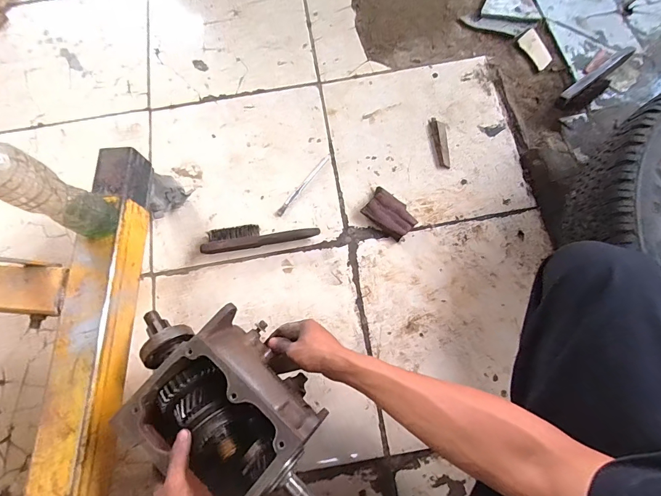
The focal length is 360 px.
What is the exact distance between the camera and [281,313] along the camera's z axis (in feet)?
2.32

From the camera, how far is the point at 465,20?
0.88m

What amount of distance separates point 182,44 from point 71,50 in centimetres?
28.0

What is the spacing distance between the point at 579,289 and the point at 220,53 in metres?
0.93

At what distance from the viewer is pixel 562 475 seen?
27.6 centimetres

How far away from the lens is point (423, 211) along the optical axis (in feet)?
2.42

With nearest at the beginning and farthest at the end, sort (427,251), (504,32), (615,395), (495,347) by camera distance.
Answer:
(615,395), (495,347), (427,251), (504,32)

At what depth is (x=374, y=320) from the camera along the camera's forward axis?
68.3 centimetres

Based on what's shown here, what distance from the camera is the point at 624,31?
0.81 meters

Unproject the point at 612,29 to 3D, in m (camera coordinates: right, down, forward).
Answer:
(0.671, -0.516, 0.815)

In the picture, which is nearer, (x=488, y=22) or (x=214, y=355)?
(x=214, y=355)

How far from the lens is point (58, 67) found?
0.95 m

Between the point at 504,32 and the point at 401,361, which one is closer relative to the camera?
the point at 401,361

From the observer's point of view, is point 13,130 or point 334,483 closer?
point 334,483

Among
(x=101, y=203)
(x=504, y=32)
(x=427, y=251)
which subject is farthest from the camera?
(x=504, y=32)

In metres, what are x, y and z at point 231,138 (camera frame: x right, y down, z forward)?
(-0.218, -0.244, 0.840)

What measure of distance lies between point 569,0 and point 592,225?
0.68 m

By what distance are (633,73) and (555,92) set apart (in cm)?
17.7

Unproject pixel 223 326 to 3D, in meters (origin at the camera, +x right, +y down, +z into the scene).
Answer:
(-0.151, 0.114, 0.528)

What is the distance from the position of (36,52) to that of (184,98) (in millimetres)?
418

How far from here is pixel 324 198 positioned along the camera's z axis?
0.77m

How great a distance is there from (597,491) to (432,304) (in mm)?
445

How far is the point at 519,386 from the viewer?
15.97 inches
